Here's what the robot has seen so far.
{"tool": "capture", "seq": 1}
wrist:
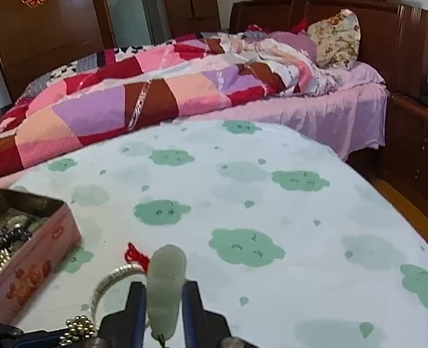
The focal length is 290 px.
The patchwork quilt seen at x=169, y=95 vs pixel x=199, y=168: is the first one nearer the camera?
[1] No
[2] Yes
1
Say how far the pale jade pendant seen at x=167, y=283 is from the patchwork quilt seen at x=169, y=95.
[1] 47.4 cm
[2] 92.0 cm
2
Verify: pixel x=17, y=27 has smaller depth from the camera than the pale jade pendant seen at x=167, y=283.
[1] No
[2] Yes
1
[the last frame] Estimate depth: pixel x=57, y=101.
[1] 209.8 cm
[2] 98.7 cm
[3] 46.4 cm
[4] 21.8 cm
2
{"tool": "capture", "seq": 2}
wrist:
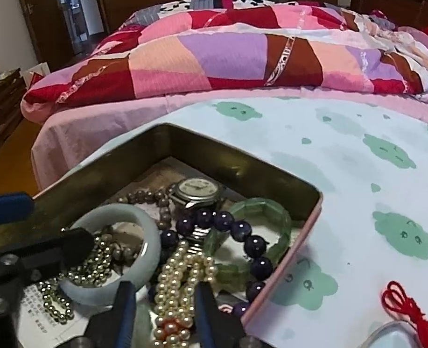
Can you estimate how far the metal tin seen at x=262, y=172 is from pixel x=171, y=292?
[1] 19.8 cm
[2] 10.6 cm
2
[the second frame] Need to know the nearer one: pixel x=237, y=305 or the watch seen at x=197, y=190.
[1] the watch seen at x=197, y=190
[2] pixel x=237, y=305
2
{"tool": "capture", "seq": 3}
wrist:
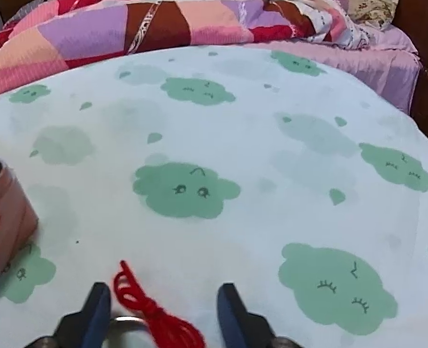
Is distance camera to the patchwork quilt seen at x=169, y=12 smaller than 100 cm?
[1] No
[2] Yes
2
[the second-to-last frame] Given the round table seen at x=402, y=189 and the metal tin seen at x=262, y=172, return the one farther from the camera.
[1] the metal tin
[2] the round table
2
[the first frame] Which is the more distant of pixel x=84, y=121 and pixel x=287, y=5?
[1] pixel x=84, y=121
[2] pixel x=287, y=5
2
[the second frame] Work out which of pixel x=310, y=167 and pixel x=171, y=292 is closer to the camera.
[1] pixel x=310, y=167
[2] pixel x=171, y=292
2
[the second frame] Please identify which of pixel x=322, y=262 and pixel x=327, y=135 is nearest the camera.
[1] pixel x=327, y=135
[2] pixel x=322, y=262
2
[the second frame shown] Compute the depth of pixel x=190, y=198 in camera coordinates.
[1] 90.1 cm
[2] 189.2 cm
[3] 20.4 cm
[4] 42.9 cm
3
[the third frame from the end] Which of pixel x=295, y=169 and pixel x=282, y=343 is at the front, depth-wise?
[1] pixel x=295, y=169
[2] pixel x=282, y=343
2
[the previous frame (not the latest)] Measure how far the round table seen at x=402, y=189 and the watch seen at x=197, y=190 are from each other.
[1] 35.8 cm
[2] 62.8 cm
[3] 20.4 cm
3
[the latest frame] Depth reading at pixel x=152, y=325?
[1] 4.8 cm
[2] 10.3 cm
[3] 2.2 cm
2
